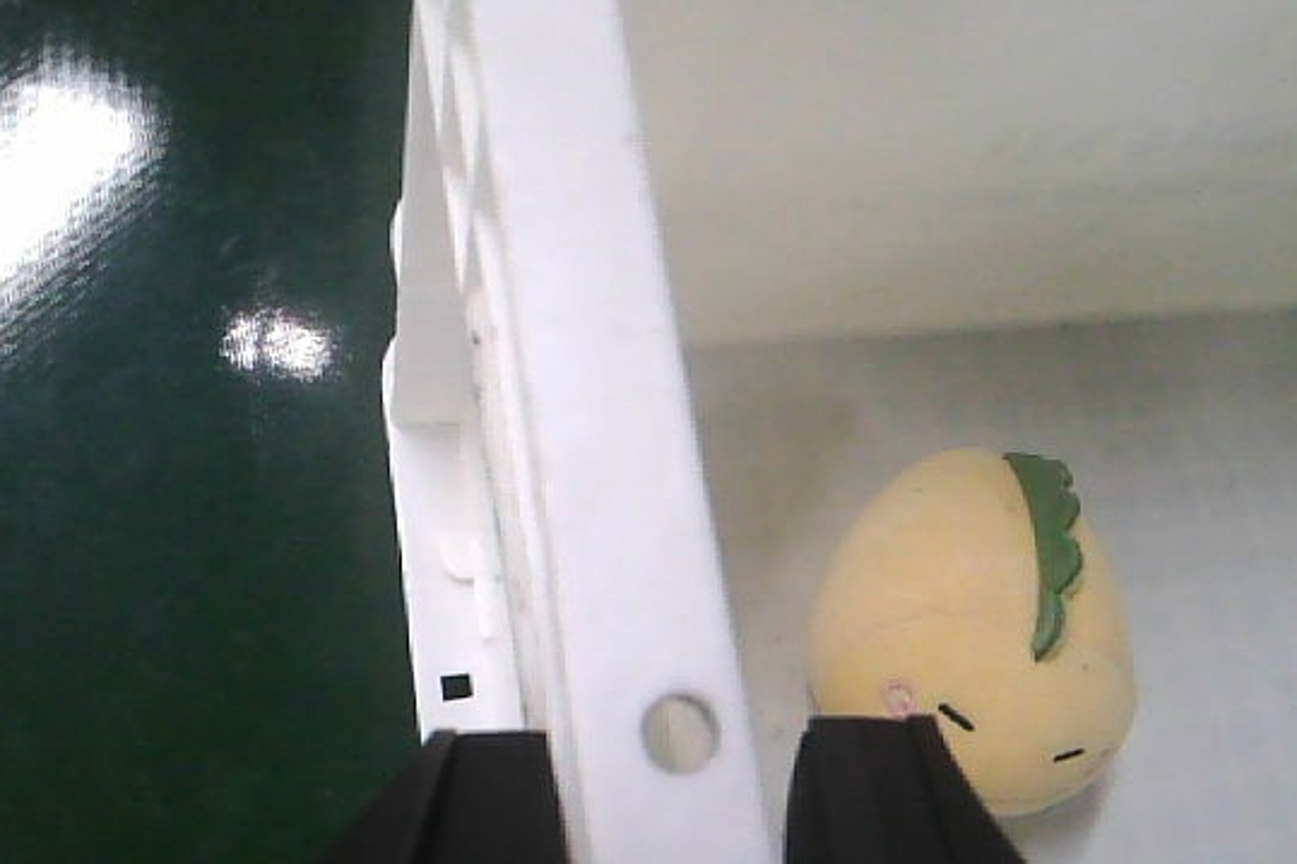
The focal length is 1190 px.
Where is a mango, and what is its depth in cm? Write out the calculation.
Location: (973, 626)
Edge pixels: (847, 532), (1134, 698)
Size in pixels = sqrt((1134 - 847)^2 + (698 - 532)^2) = 332 px
Real size ≈ 7.6 cm
Depth = focal length * real size / size in pixels = 1190 * 7.6 / 332 = 27.2 cm
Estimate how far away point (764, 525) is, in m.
0.339
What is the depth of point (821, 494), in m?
0.348
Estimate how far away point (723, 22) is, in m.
0.203
